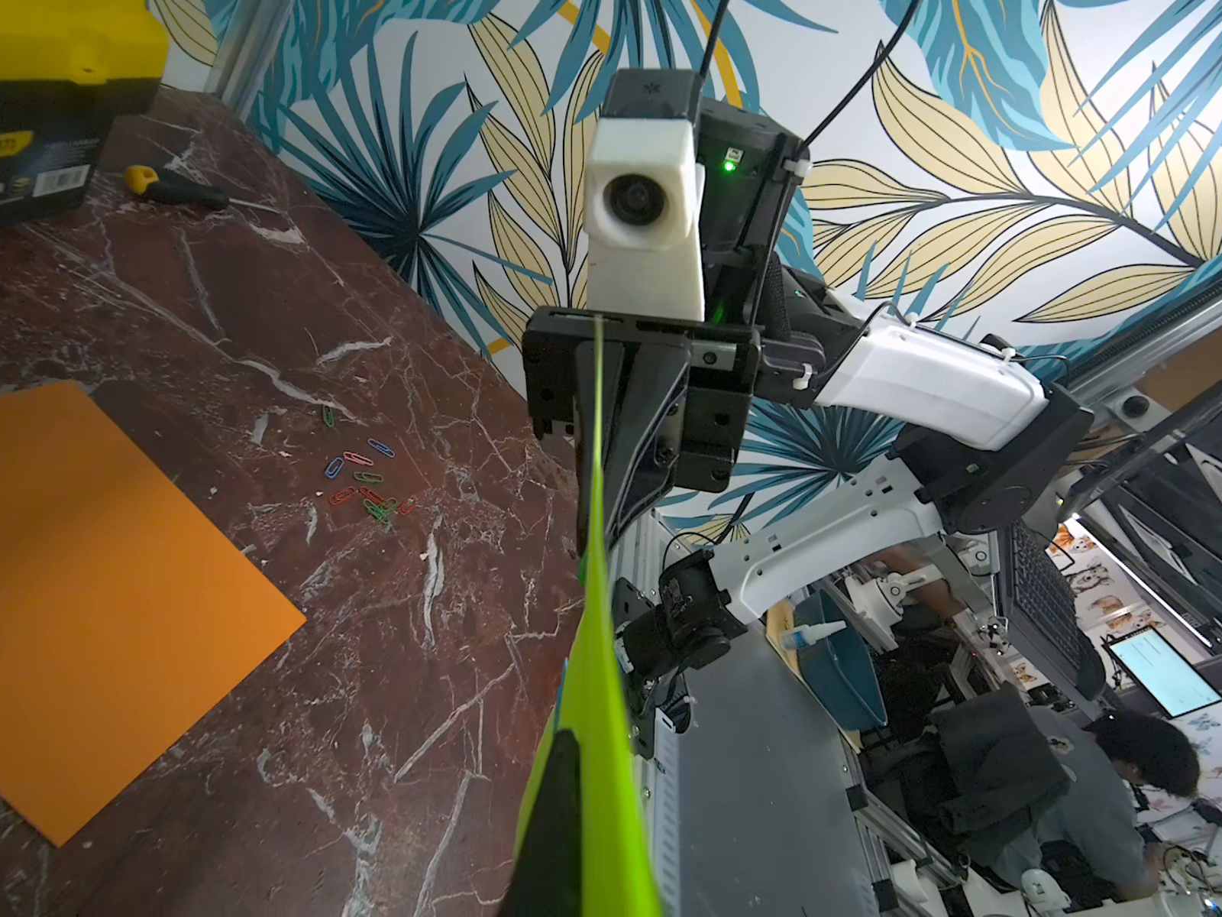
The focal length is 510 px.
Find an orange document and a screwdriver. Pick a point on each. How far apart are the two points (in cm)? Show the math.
Orange document: at (58, 613), depth ≈ 26.8 cm
Screwdriver: at (170, 189), depth ≈ 46.9 cm
Difference across the image ≈ 32.2 cm
Depth difference = 46.9 - 26.8 = 20.1 cm
Total distance = sqrt(difference across the image^2 + depth difference^2) = sqrt(32.2^2 + 20.1^2) = 38.0 cm
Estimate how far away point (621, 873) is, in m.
0.062
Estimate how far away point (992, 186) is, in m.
0.594
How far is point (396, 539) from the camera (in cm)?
45.5
